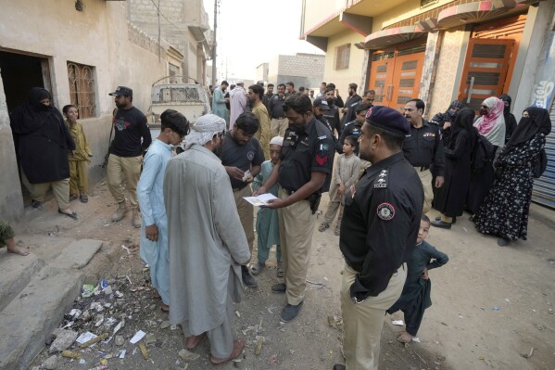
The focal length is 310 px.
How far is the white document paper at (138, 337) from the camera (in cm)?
269.1
